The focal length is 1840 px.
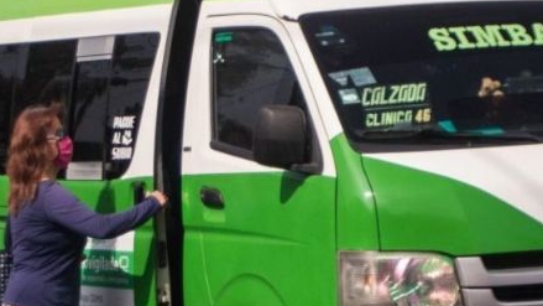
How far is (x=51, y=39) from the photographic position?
384 inches

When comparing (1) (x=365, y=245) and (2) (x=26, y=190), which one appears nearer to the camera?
(1) (x=365, y=245)

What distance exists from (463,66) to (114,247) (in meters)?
2.06

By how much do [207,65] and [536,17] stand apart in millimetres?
1500

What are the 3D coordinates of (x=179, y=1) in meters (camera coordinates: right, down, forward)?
(-0.43, -0.71, 8.67)

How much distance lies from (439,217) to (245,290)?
3.74ft

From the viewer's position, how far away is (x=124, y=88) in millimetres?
8976

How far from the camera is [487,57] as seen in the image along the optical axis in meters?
7.92

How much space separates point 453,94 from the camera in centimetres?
774

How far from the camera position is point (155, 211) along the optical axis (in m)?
8.14

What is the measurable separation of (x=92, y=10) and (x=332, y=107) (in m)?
2.23

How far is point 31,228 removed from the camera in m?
8.53

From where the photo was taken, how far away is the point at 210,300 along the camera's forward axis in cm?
816

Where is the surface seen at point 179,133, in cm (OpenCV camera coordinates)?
(-42, -9, 858)

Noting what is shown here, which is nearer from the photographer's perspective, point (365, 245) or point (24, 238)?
point (365, 245)

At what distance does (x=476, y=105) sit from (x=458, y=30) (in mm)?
439

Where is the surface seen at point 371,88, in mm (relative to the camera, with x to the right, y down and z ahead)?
(418, -268, 7700)

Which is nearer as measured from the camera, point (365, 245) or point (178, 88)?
point (365, 245)

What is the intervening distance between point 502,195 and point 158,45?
2224 mm

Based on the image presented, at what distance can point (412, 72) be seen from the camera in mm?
7804

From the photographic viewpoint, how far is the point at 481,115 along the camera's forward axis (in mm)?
7687
